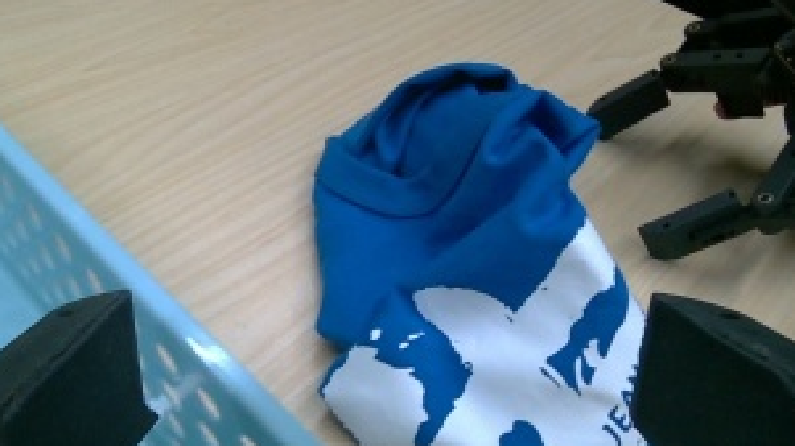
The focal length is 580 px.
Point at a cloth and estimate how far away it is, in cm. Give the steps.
Pixel: (484, 318)
Edge pixels: (322, 277), (615, 270)
Span in pixels = sqrt((615 - 322)^2 + (277 - 270)^2) = 293 px
True span: about 10.1 cm
Distance = focal length * true span / span in pixels = 580 * 10.1 / 293 = 20.0 cm
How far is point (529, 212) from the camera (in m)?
0.178
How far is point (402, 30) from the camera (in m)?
0.390
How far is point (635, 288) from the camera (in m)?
0.260
